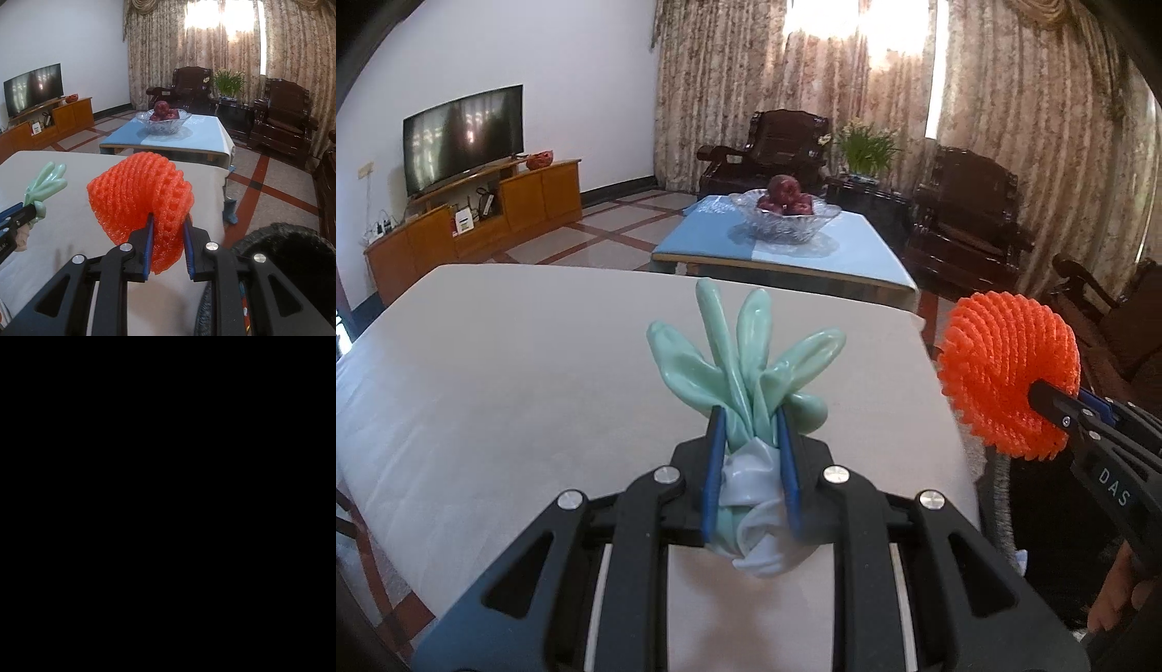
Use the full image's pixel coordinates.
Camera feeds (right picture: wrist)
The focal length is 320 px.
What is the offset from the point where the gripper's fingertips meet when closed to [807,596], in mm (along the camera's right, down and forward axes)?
(41, 155, 45)

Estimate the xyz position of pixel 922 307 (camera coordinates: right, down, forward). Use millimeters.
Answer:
(956, -178, 1590)

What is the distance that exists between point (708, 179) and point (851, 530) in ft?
8.570

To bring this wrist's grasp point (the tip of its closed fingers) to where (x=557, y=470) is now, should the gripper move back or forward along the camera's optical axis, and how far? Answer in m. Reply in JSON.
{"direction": "forward", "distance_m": 0.108}

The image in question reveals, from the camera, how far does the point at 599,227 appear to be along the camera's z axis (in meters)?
2.319

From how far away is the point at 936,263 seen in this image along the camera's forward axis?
1.697 meters

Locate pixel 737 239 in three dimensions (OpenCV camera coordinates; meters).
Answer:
(-0.032, -0.232, 0.717)

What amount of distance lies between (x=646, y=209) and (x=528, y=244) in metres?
1.184

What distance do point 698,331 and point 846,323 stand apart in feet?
0.719

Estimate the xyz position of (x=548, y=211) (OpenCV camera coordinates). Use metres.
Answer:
(-1.776, -1.120, 2.203)

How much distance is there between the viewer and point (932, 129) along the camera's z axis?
182.6 centimetres

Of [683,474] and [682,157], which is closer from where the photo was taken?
[683,474]

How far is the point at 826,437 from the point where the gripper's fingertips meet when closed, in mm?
196

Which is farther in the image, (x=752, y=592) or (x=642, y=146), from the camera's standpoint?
(x=642, y=146)

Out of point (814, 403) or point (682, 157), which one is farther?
point (682, 157)

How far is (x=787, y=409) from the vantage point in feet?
0.379

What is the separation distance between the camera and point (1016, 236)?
1345 millimetres

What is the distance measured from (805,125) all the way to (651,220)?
156.2 cm

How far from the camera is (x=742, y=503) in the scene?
3.45 inches

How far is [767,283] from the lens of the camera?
64.3cm

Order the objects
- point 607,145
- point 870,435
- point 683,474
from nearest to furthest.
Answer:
point 683,474
point 870,435
point 607,145

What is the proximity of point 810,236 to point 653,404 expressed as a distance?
1.828 feet

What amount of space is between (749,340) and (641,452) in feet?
0.638

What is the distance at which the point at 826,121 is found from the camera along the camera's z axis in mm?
2144

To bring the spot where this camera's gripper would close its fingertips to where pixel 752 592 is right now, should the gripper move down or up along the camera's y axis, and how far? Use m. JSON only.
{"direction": "down", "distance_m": 0.150}

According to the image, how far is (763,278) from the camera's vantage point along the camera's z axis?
638 millimetres

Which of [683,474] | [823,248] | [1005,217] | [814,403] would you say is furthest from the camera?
[1005,217]
